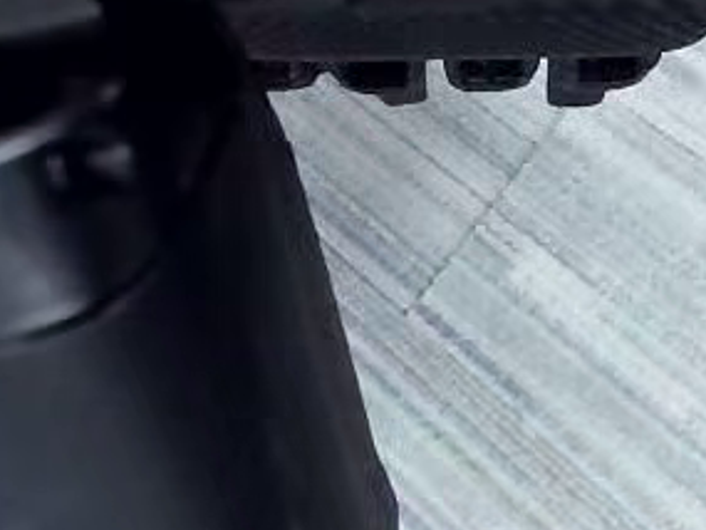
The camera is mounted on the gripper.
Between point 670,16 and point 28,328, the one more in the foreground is point 28,328.
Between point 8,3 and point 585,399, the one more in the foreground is point 8,3.
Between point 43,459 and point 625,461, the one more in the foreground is point 43,459.
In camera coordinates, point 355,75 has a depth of 9.1 centimeters.
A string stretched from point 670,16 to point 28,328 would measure 5.7 centimeters.
